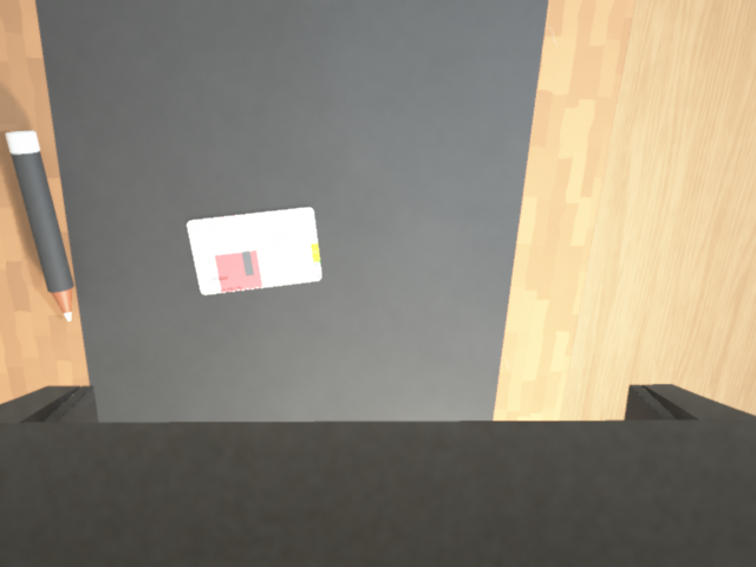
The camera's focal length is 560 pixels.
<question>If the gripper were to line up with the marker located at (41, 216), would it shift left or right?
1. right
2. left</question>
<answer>2. left</answer>
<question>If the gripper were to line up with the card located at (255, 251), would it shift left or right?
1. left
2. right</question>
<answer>1. left</answer>
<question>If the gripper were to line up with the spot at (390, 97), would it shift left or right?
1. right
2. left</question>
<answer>1. right</answer>
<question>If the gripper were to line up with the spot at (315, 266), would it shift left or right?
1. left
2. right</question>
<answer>1. left</answer>
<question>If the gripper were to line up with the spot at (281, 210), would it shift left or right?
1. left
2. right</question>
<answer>1. left</answer>
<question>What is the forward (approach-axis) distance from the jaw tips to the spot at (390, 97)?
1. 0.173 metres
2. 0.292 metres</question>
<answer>2. 0.292 metres</answer>
